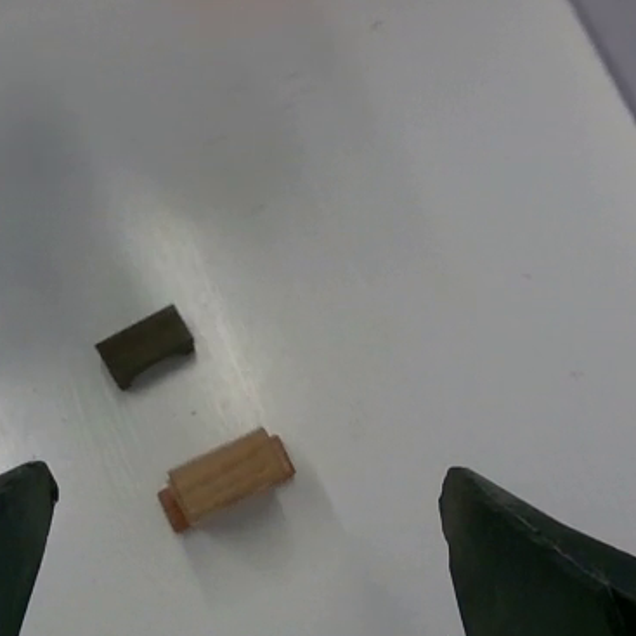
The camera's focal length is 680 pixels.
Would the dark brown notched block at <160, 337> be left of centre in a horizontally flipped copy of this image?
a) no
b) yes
a) no
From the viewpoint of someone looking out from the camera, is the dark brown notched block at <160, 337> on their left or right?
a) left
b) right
a) left
